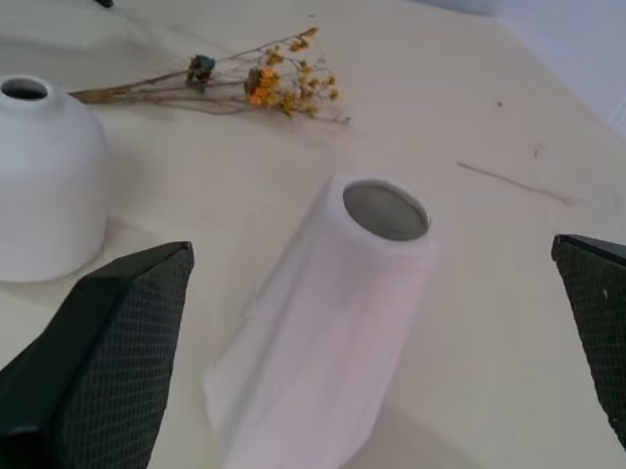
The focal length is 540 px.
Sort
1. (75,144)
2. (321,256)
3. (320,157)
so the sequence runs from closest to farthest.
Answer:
1. (321,256)
2. (75,144)
3. (320,157)

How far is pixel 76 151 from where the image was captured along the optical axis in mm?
250

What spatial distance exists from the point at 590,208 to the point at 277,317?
41.8 cm

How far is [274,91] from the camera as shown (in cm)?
45.1

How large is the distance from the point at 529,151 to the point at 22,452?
1.886 feet

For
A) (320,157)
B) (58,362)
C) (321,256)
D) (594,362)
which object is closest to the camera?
(58,362)

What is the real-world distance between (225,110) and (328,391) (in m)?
0.30

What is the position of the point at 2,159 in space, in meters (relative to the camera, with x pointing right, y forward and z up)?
(-0.137, 0.239, 0.033)

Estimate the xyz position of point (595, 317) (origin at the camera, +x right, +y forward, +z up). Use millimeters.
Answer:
(47, 88, -14)

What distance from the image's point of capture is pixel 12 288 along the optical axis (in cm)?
28.4

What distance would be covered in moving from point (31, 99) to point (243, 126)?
0.673ft

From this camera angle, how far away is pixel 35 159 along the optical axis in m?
0.24

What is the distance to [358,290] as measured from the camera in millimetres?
183

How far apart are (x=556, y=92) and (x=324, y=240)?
66.0 cm

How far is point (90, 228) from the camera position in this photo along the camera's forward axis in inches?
10.80

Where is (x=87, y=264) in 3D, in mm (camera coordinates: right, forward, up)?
(-122, 296, -16)

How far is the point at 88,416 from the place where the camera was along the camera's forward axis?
0.06m

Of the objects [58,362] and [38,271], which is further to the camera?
[38,271]

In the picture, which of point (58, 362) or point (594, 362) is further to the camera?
point (594, 362)

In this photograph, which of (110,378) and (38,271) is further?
(38,271)

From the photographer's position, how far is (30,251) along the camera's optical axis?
26.6cm

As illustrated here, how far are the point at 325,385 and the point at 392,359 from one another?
2.8 centimetres

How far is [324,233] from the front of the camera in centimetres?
17.9
